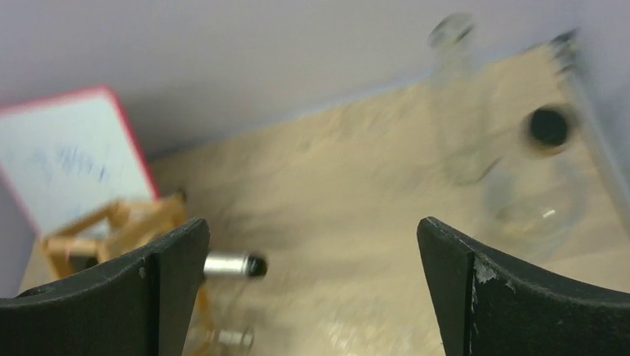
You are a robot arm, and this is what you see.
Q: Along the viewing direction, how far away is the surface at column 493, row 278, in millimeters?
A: 87
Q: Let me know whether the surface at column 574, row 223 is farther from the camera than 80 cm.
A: No.
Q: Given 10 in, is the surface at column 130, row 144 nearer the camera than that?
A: No.
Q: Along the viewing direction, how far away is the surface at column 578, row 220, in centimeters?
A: 42.3
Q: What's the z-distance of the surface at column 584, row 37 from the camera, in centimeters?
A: 49.5
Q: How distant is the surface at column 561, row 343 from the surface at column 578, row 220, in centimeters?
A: 45.3
